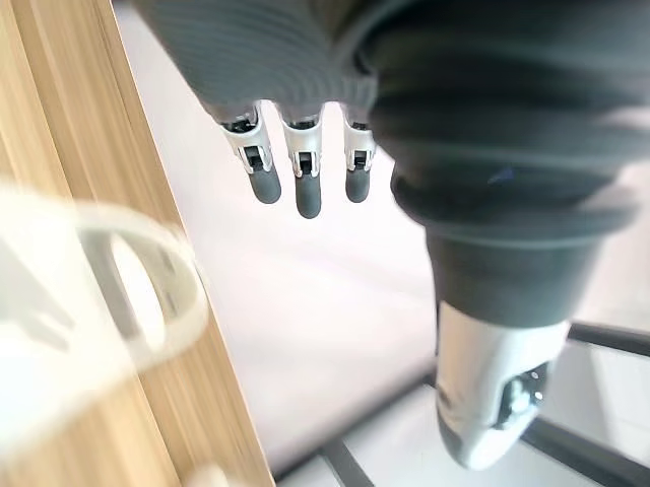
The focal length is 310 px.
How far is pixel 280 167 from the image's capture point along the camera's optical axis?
0.392 meters

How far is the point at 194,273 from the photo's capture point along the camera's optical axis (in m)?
0.286

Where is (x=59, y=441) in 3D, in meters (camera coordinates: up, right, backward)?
(-0.111, -0.162, -0.177)

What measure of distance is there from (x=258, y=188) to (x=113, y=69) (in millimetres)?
230

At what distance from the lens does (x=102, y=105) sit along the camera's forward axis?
0.852 ft

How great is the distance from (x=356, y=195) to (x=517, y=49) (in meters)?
0.131

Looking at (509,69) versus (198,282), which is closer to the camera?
(509,69)

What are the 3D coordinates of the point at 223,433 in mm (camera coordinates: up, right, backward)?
(-170, -104, -288)

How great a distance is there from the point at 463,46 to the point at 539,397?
2.64 inches

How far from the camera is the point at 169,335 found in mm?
270

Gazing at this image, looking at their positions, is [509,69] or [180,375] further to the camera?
[180,375]

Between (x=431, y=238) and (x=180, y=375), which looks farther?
(x=180, y=375)

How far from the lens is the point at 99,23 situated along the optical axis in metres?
0.262

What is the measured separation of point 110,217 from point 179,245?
0.056 metres

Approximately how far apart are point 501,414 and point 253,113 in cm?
9.6

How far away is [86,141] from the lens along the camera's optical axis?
0.827 feet

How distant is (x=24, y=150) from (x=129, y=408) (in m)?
0.195

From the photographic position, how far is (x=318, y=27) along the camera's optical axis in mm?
46

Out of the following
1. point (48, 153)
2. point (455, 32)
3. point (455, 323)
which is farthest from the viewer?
point (48, 153)

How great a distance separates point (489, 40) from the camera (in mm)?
36

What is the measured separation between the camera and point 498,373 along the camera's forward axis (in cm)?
6.2

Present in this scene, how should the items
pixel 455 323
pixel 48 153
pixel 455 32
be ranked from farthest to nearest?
pixel 48 153 → pixel 455 323 → pixel 455 32

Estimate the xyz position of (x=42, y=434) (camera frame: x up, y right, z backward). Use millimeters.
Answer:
(-104, -168, -172)
